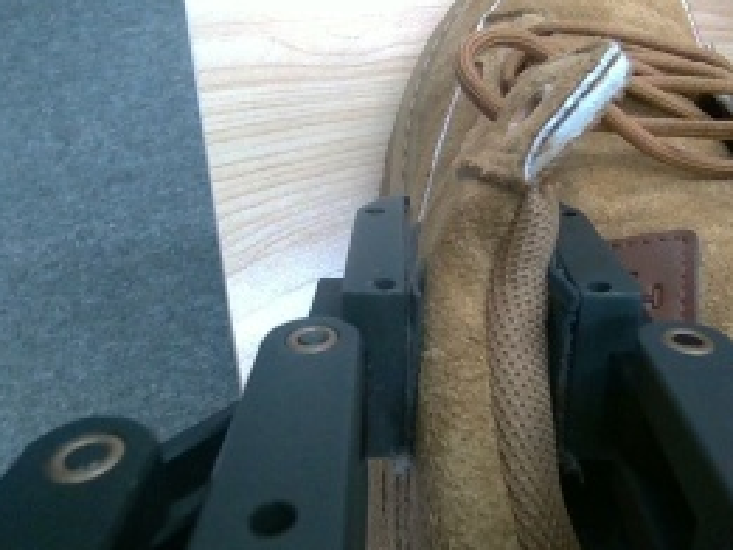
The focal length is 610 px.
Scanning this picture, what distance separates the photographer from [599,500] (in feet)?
0.265

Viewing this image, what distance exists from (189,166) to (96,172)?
0.126 metres

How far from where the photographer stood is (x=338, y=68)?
25.3 centimetres

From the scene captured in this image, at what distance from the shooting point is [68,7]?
1.000 m

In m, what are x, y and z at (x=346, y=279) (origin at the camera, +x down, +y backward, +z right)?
(0.001, -0.088, -0.003)

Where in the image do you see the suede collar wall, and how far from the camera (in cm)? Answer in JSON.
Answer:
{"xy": [492, 385], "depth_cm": 8.1}

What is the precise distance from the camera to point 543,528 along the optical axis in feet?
0.239

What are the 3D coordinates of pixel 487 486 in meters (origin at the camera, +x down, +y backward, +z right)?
(0.027, -0.077, 0.015)

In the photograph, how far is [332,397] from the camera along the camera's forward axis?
6.8 cm

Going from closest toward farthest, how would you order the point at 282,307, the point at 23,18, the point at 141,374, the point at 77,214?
the point at 282,307 < the point at 141,374 < the point at 77,214 < the point at 23,18

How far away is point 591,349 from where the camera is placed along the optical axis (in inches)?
3.12

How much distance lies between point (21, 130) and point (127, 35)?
0.724 feet

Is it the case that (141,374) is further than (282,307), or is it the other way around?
(141,374)

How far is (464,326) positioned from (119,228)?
2.864 ft

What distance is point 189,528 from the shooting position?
0.067 metres

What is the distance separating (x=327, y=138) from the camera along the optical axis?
0.241 meters

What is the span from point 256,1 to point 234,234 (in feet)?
0.358

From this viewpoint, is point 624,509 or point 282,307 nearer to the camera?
point 624,509
